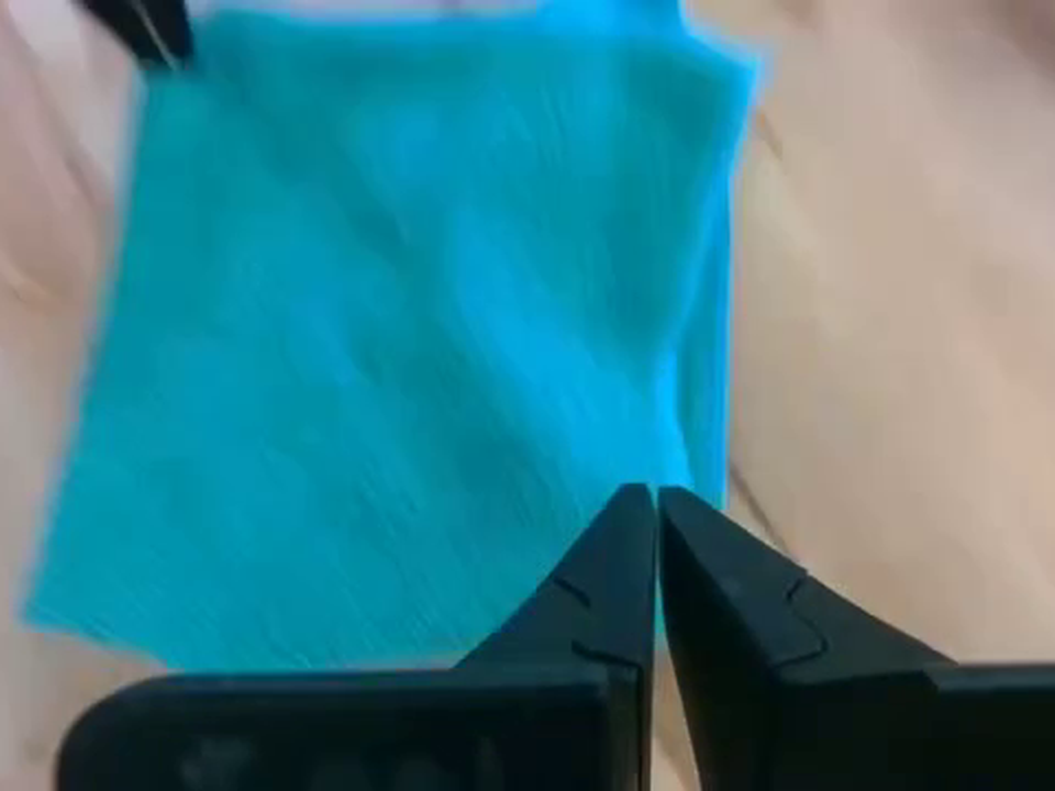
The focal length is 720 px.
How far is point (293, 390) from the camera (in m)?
0.169
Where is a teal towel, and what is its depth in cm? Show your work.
Pixel: (418, 293)
Opposite edges: (107, 326), (719, 369)
Size in pixels = √((719 - 107)² + (369 - 326)²) = 614 px
Actual size ≈ 15.1 cm
Distance = focal length · actual size / size in pixels = 720 · 15.1 / 614 = 17.7 cm
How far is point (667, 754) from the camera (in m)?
0.148
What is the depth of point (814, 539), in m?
0.154
